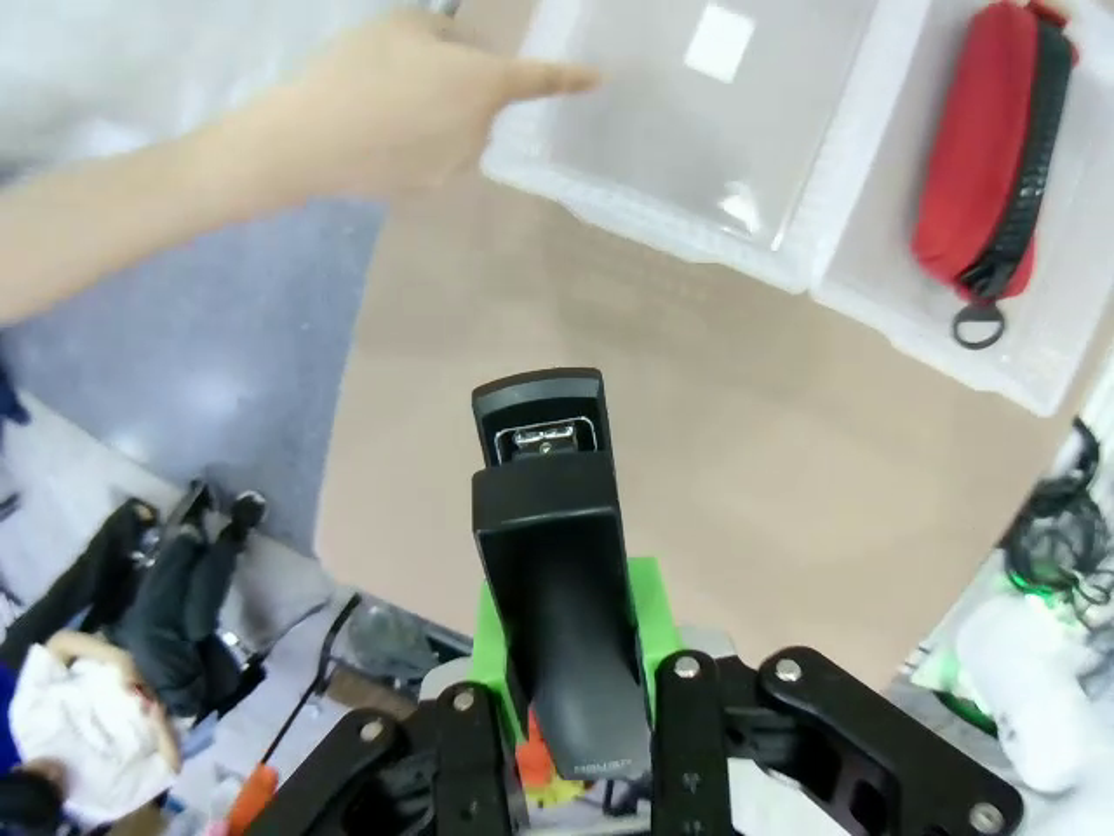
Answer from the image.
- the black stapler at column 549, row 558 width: 26 mm
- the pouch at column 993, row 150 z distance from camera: 291 mm
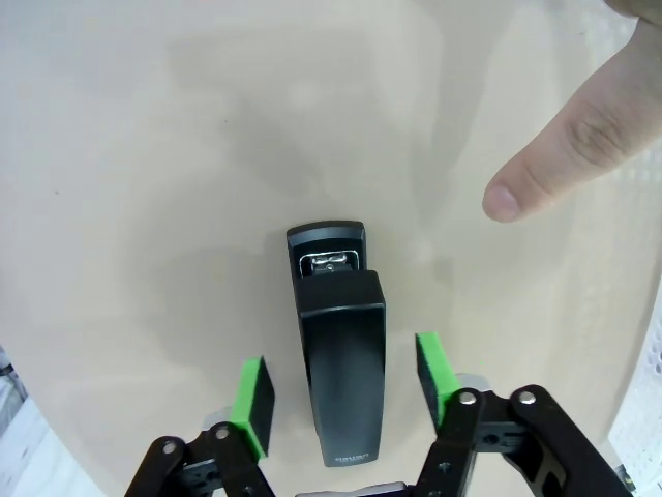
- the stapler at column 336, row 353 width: 28 mm
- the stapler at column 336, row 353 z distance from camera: 121 mm
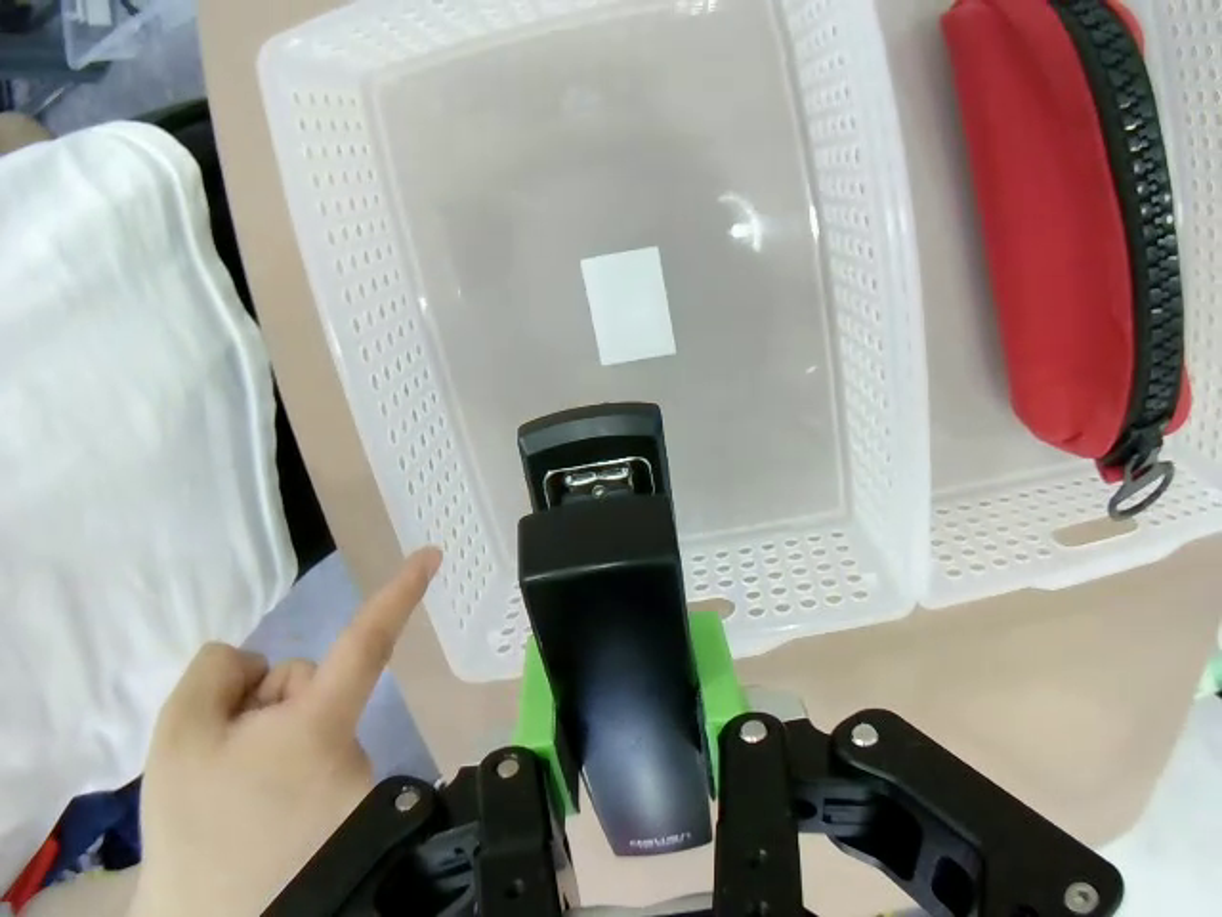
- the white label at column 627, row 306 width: 35 mm
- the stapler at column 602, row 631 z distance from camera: 114 mm
